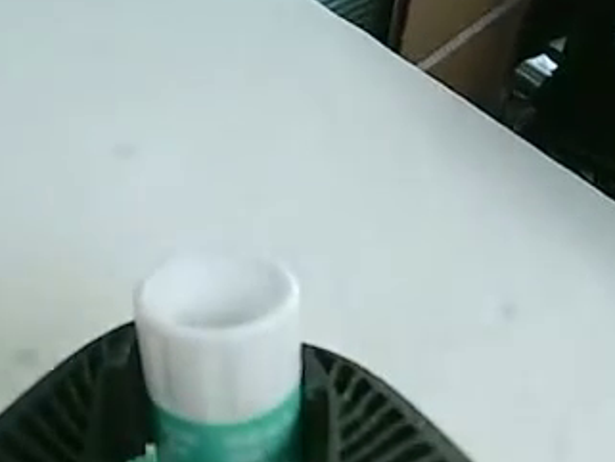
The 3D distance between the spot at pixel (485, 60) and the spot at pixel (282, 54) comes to 104.1 centimetres.
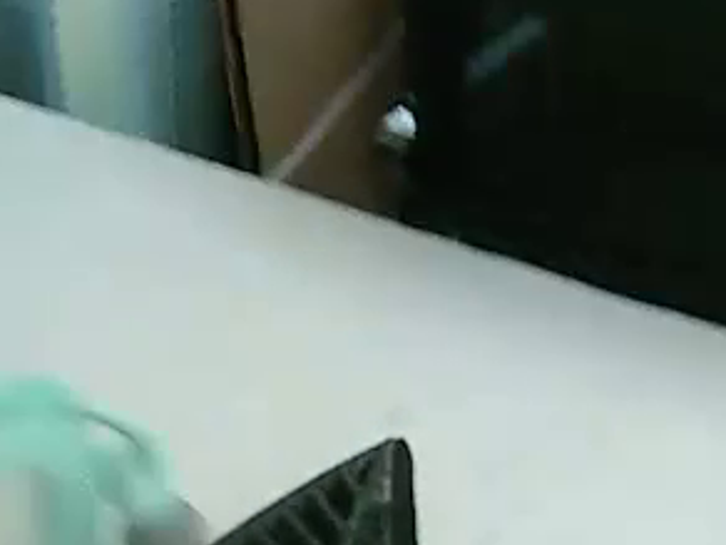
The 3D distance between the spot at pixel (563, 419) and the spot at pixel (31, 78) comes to 81.2 centimetres.
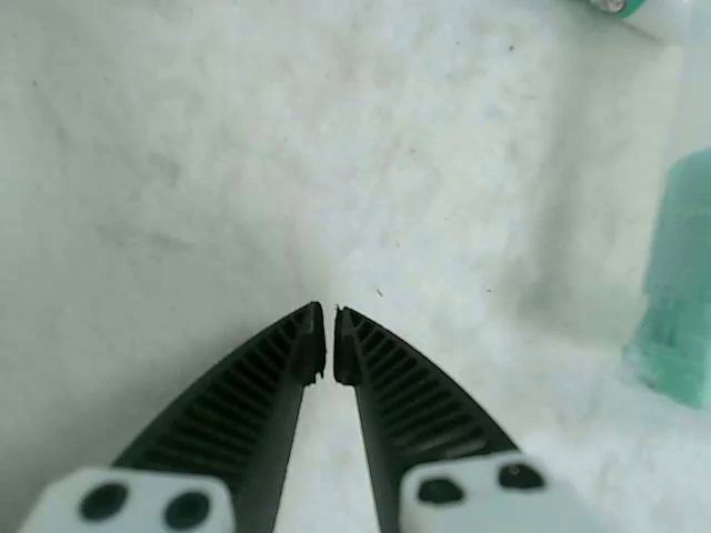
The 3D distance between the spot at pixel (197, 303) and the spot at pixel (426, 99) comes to 10.5 centimetres.
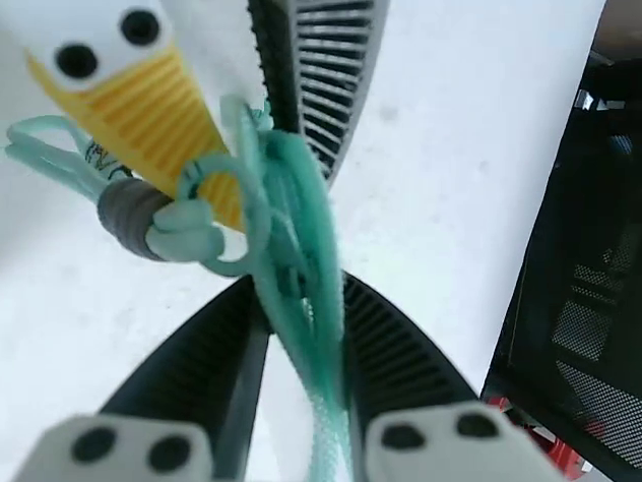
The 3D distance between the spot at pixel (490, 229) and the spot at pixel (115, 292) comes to 34.6 centimetres.
